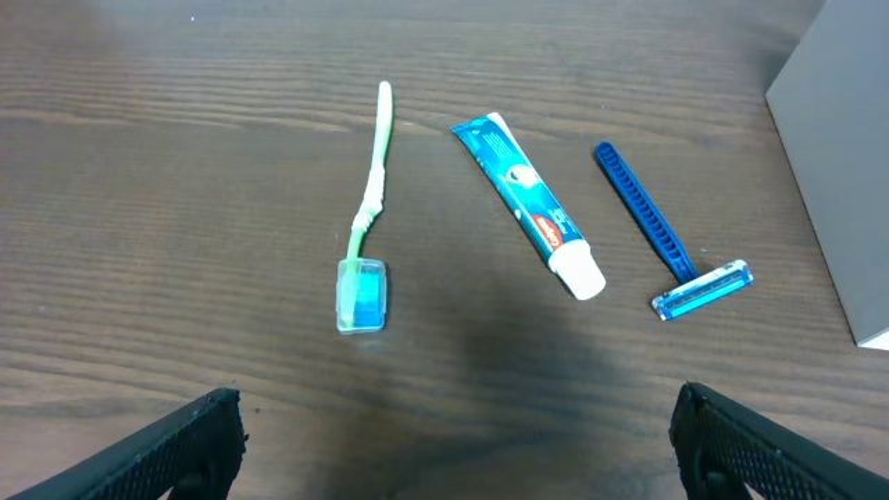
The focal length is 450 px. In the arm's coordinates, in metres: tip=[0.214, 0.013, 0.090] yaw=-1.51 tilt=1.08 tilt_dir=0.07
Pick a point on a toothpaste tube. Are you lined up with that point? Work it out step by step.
Toothpaste tube: pixel (486, 136)
Where the gripper would land if it went straight down: (445, 486)
Offset right in the picture ≈ 0.022 m
Offset up in the picture ≈ 0.185 m
Picture right, in the arm's axes = (cos(yaw), sin(yaw)) = (cos(-1.51), sin(-1.51)) = (0.061, -0.998)
Picture up, in the arm's axes = (-sin(yaw), cos(yaw)) = (0.998, 0.061)
Move = offset right × picture right + offset up × picture up = 0.022 × (0.061, -0.998) + 0.185 × (0.998, 0.061) = (0.186, -0.011) m
New position = tip + move = (0.214, 0.013) + (0.186, -0.011) = (0.400, 0.002) m
Length of the move = √(0.186² + (-0.011)²) = 0.186 m
Lined up (within 0.02 m)? 0.186 ≥ 0.02, so no
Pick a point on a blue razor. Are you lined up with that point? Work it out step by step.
Blue razor: pixel (704, 289)
Where the gripper would land if it went straight down: (445, 486)
Offset right in the picture ≈ 0.122 m
Offset up in the picture ≈ 0.083 m
Picture right, in the arm's axes = (cos(yaw), sin(yaw)) = (cos(-1.51), sin(-1.51)) = (0.061, -0.998)
Picture up, in the arm's axes = (-sin(yaw), cos(yaw)) = (0.998, 0.061)
Move = offset right × picture right + offset up × picture up = 0.122 × (0.061, -0.998) + 0.083 × (0.998, 0.061) = (0.090, -0.117) m
New position = tip + move = (0.214, 0.013) + (0.090, -0.117) = (0.304, -0.104) m
Length of the move = √(0.090² + (-0.117)²) = 0.148 m
Lined up (within 0.02 m)? 0.148 ≥ 0.02, so no
